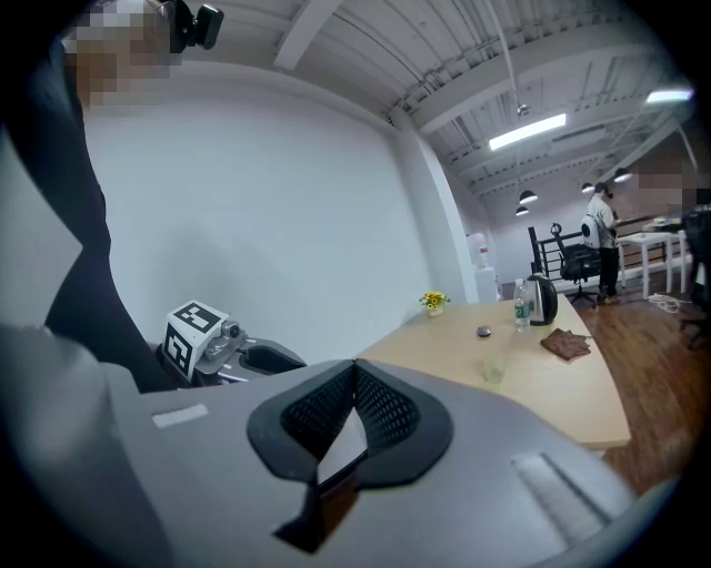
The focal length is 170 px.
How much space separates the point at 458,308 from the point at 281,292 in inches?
44.17

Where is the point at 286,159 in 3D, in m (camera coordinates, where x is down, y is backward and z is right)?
(-0.661, -0.768, -0.388)

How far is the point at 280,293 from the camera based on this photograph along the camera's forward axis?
680mm

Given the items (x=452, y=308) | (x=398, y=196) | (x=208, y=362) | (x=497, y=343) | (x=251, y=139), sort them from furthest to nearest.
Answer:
(x=398, y=196) > (x=452, y=308) > (x=251, y=139) > (x=497, y=343) > (x=208, y=362)

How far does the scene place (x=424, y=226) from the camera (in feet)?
4.979

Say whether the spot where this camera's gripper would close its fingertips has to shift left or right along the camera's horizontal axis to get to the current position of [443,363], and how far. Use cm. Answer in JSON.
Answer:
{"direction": "right", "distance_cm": 34.0}

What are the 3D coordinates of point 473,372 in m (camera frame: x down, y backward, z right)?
(0.311, -0.451, 0.391)

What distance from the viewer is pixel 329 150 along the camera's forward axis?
0.966m

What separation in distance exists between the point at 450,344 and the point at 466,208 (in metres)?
3.721

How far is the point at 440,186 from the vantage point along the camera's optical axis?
1.459m

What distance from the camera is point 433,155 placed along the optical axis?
161.5cm

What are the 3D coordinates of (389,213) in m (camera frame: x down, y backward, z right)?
(-0.509, -1.237, 0.253)

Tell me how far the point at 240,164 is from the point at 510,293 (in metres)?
4.815

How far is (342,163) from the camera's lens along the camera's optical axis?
1.021m

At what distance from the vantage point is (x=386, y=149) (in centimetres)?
141.2

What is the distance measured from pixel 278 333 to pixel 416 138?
2.082 meters

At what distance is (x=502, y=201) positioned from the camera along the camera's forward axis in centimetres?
404.4

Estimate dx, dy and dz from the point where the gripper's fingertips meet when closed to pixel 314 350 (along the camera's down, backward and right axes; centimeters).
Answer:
(27.7, -62.6, -18.6)

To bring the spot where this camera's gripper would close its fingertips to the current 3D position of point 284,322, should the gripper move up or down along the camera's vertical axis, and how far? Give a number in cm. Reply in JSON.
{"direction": "down", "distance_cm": 13.2}

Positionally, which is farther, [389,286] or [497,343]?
[389,286]

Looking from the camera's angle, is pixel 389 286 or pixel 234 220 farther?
pixel 389 286

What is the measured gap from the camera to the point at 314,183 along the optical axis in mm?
862

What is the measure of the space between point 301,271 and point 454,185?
3738mm

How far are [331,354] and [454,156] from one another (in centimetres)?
390.7

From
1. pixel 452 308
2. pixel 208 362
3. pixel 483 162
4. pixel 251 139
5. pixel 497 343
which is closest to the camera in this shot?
pixel 208 362

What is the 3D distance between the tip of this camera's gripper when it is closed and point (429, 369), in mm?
597

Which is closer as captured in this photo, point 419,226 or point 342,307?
point 342,307
